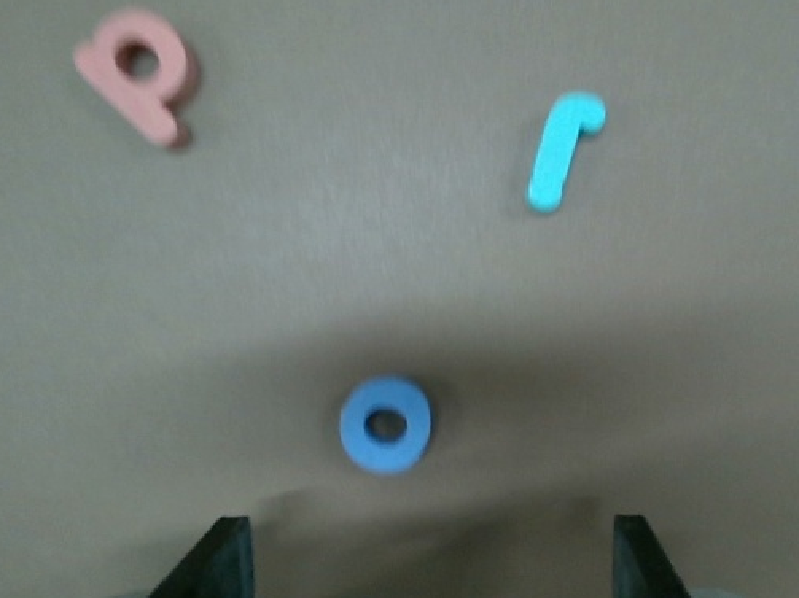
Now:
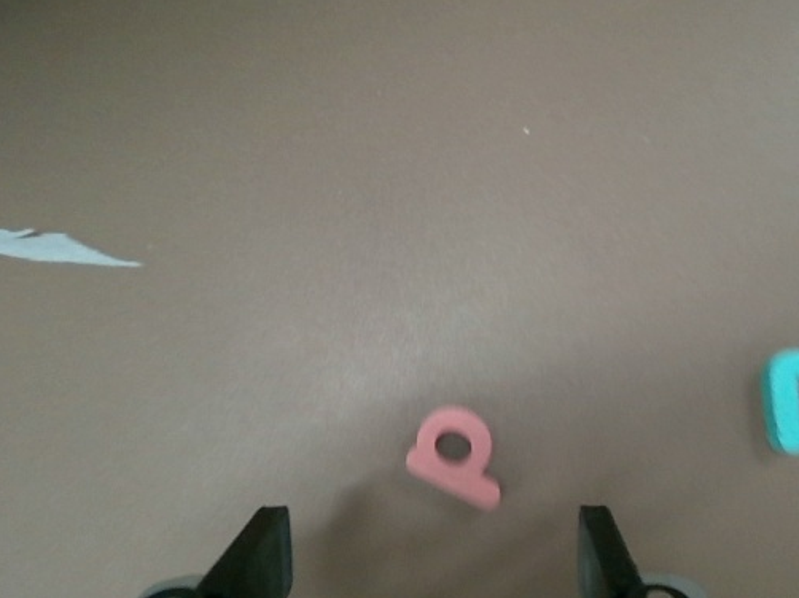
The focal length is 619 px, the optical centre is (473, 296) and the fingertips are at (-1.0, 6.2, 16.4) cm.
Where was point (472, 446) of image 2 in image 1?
[160, 66]
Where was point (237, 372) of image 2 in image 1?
out of view
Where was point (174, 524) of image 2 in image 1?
out of view
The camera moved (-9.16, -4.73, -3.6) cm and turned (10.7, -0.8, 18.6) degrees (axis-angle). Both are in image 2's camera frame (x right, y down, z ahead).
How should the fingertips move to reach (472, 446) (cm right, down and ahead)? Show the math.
Match in image 1: (160, 66)
Lens distortion: small
Without the rotation = (160, 66) rotated by (-10.7, 0.8, -18.6) degrees = (145, 293)
Shift in x = 145 − 472 = -327 px
Pixels from centre = 145 − 473 = -328 px
Depth = (focal length × move right − pixels from centre × move ahead) / shift = (619 × (-9.16) − (-328) × (-3.6)) / (-327) = (-5670.04 − 1180.8) / (-327) = -6850.84 / (-327) = 21.0 cm
Right of the camera = (x − centre x) × depth / focal length = (472 − 473) × 21.0 / 619 = 0.0 cm
Down from the camera = (y − centre y) × depth / focal length = (446 − 296) × 21.0 / 619 = 5.1 cm
From the fingertips = (right, down, depth) − fingertips = (0.0, 5.1, 21.0) − (-1.0, 6.2, 16.4) = (1.0, -1.1, 4.6) cm
Between the fingers? no
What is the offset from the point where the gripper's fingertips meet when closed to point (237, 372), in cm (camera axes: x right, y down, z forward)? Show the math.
Match in image 1: out of view, so can't triangulate
Depth by eye ≈ 20.6 cm
Right of the camera = (x − centre x) × depth / focal length = (237 − 473) × 20.6 / 619 = -7.9 cm
Down from the camera = (y − centre y) × depth / focal length = (372 − 296) × 20.6 / 619 = 2.5 cm
From the fingertips = (right, down, depth) − fingertips = (-7.9, 2.5, 20.6) − (-1.0, 6.2, 16.4) = (-6.9, -3.7, 4.2) cm
Between the fingers? no
